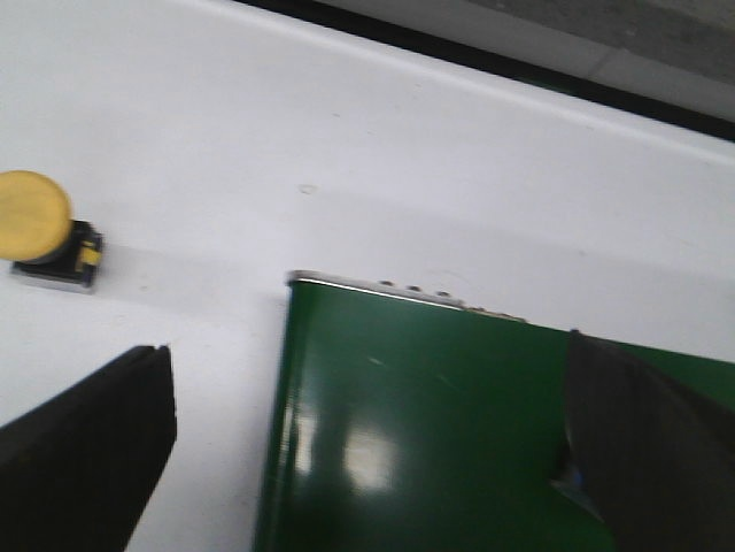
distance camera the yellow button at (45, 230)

228 mm

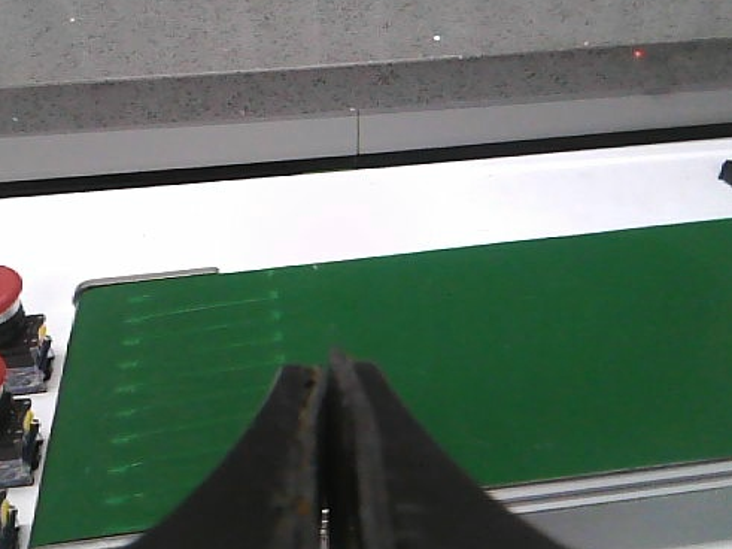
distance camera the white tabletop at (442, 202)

566 mm

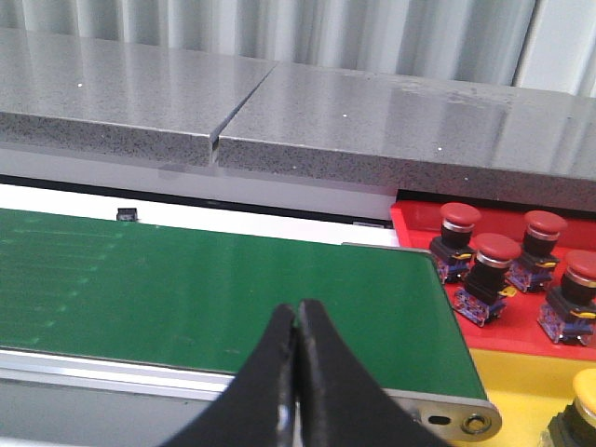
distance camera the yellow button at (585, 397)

249 mm

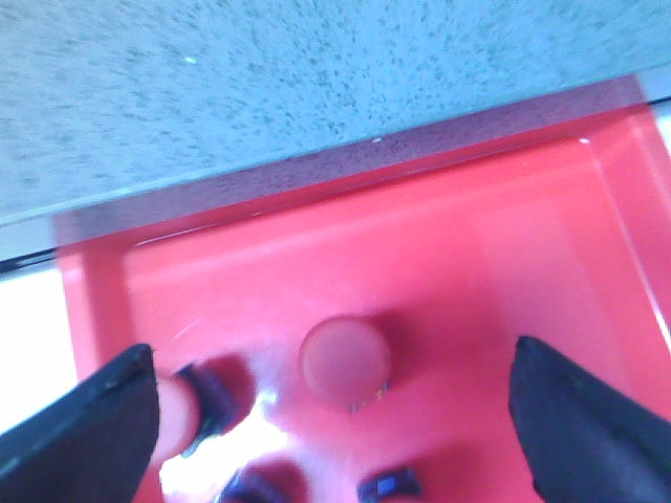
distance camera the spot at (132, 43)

226 mm

